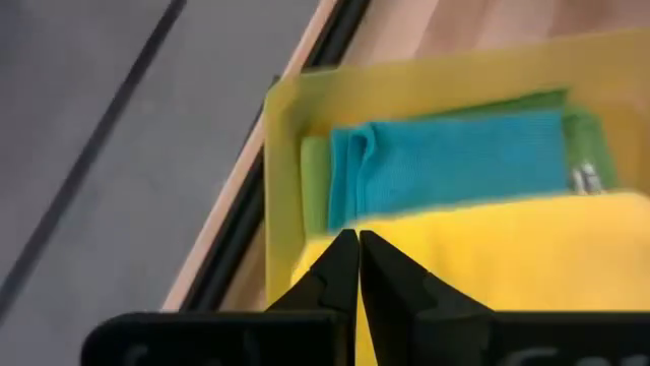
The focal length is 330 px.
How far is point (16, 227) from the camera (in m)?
1.284
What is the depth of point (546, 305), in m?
0.151
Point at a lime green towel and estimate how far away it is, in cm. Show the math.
Position in the image: (316, 183)
Edges: (301, 187), (329, 187)
Span in the image = 329 - 301 = 28 px
Real span ≈ 1.9 cm
Depth = focal length * real span / span in the image = 330 * 1.9 / 28 = 22.4 cm
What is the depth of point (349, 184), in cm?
20.7
